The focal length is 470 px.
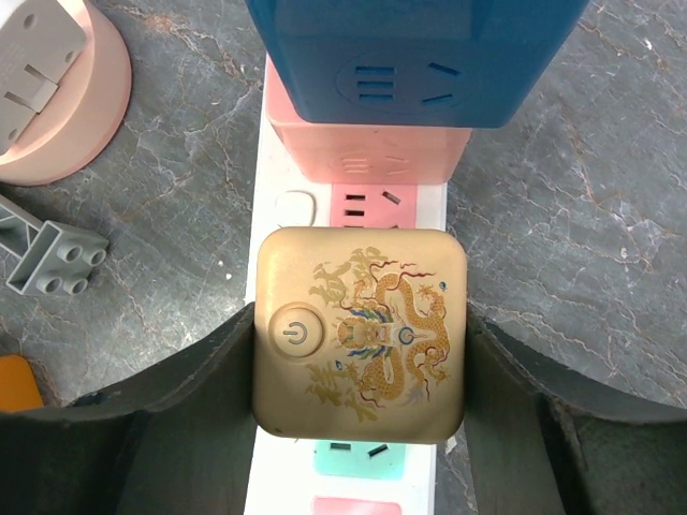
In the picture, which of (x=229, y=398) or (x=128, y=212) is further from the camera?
(x=128, y=212)

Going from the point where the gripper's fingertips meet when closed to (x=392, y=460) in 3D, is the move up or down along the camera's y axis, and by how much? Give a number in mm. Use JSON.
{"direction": "down", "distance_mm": 60}

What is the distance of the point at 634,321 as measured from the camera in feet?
0.64

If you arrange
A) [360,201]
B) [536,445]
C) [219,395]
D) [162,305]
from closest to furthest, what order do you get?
1. [536,445]
2. [219,395]
3. [360,201]
4. [162,305]

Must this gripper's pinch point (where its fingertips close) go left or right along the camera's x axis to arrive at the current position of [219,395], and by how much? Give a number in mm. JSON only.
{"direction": "left", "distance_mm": 32}

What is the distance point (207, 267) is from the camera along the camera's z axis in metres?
0.22

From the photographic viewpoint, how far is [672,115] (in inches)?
7.94

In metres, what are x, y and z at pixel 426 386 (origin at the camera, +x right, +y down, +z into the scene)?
(0.021, 0.033, 0.116)

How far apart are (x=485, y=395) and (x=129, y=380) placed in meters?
0.08

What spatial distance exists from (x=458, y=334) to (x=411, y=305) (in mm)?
14

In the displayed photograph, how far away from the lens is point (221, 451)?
102 millimetres

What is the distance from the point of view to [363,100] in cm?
10.5

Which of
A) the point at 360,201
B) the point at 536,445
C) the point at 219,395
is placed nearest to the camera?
the point at 536,445

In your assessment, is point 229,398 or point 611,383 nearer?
point 229,398

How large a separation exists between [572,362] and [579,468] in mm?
151

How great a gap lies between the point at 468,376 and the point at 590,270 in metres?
0.11

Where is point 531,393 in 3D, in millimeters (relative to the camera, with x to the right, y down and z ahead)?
(33, 24, 79)

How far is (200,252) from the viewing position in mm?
221

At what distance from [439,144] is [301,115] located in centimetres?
4.3

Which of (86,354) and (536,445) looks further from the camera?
(86,354)

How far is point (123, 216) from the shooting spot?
0.749 feet

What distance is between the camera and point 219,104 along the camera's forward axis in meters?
0.23

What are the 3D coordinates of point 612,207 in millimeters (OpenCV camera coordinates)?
(120, -22, 201)

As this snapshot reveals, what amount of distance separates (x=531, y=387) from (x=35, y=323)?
0.763 ft

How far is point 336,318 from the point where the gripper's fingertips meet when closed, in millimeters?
31

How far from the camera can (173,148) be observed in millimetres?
229

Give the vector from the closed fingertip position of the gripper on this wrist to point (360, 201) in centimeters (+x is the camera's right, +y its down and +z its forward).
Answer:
(0.1, -3.9, 3.1)
